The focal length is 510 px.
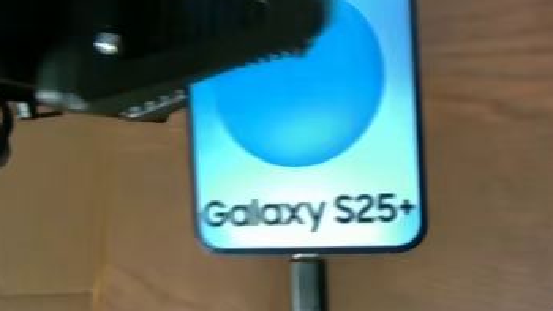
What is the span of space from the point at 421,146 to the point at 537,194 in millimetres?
151

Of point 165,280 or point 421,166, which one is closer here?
point 421,166

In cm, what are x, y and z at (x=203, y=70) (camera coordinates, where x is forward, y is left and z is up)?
(15.9, 2.3, 2.6)

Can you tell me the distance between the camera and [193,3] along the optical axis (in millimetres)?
158

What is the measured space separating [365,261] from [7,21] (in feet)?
0.932

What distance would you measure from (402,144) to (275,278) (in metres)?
0.327

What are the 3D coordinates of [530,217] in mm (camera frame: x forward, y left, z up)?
(270, -133, -33)

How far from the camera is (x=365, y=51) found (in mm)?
154

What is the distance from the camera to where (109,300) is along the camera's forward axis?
858mm

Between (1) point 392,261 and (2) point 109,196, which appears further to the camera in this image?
(2) point 109,196

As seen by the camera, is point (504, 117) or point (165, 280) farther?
point (165, 280)

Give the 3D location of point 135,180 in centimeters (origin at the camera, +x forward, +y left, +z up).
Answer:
(80.0, 22.3, -4.0)

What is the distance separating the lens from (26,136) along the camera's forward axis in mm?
837

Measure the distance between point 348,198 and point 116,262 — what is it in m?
0.762

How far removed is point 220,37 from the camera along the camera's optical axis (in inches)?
6.20

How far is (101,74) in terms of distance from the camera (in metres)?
0.157

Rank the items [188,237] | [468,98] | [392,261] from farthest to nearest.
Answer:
[188,237], [392,261], [468,98]

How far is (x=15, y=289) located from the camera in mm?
837

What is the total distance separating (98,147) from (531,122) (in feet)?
2.520

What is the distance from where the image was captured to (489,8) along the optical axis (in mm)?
306

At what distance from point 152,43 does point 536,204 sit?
8.38 inches

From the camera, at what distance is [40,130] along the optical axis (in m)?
0.848

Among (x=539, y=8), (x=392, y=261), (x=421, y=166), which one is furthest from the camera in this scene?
(x=392, y=261)
